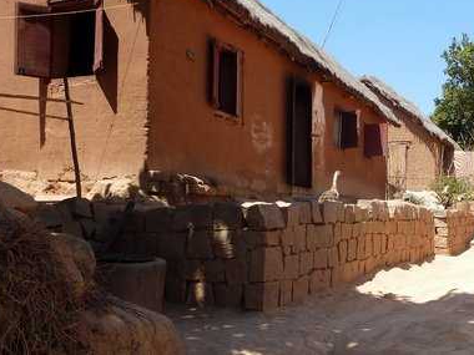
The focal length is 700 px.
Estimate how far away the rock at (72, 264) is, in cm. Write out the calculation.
Endpoints: (51, 232), (85, 294)
Real size: about 36.5 cm
Size in pixels = sqrt((85 - 51)^2 + (294 - 232)^2) = 71 px
Depth = focal length * real size / size in pixels = 700 * 36.5 / 71 = 359.9 cm
